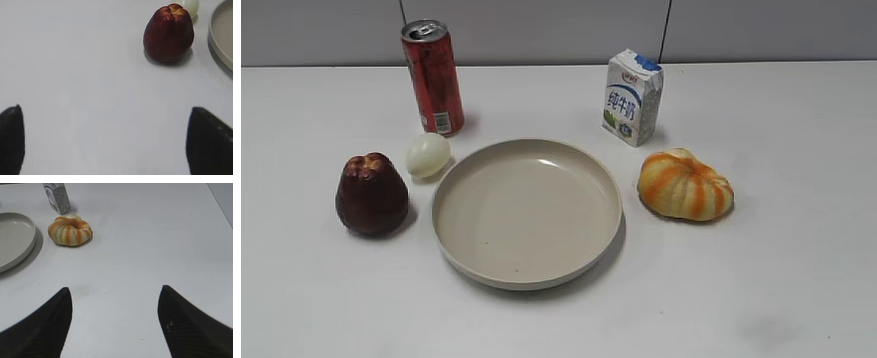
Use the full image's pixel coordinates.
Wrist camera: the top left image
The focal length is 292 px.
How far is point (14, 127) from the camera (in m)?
0.106
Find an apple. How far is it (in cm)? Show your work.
Pixel: (169, 33)
Edge pixels: (152, 59), (186, 10)
Span in the image = √((186 - 152)² + (59 - 10)²) = 60 px
Actual span ≈ 9.0 cm
Depth = focal length · actual span / span in the image = 292 · 9.0 / 60 = 43.8 cm
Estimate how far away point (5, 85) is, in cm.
42.9
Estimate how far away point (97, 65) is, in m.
0.455
